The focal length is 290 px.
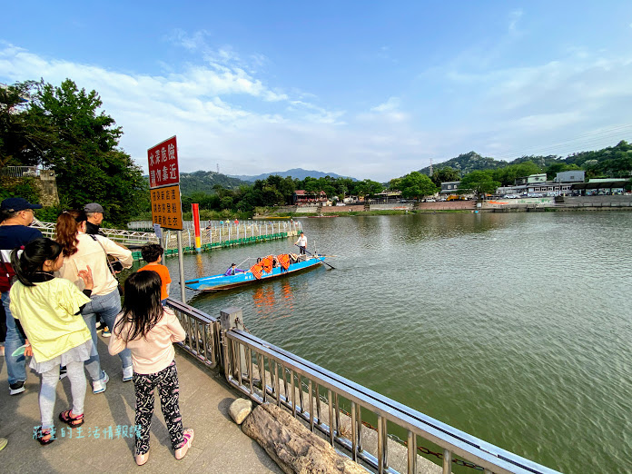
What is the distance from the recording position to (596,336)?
867 cm

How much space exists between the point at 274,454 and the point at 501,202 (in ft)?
257

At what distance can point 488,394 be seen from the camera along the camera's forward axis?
643 centimetres

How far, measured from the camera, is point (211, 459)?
9.33 ft

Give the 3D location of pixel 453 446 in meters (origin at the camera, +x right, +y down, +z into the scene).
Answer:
(0.93, 1.41, 1.92)

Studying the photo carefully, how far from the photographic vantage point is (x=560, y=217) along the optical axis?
149ft

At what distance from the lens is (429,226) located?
1654 inches

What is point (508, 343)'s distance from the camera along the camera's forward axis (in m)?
8.40

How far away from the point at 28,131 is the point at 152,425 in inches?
1008

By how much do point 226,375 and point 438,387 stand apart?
205 inches

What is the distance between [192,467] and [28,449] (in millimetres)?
1768

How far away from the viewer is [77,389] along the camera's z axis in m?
3.09

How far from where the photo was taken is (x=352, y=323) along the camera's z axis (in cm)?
1006

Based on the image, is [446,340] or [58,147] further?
[58,147]

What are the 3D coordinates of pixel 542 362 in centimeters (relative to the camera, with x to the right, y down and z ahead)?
(593, 329, 747)

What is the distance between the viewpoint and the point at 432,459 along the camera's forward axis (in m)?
4.92

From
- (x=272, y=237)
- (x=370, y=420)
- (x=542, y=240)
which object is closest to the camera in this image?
(x=370, y=420)

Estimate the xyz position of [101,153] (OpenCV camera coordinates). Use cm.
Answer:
(-1801, -697, 2392)

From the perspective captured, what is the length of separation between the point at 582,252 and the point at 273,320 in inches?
865

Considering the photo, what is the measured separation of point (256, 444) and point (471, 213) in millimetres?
69986

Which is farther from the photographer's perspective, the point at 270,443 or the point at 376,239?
the point at 376,239

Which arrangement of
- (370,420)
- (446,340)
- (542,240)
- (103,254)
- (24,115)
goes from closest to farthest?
(103,254) → (370,420) → (446,340) → (24,115) → (542,240)

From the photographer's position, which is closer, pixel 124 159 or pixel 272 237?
pixel 124 159
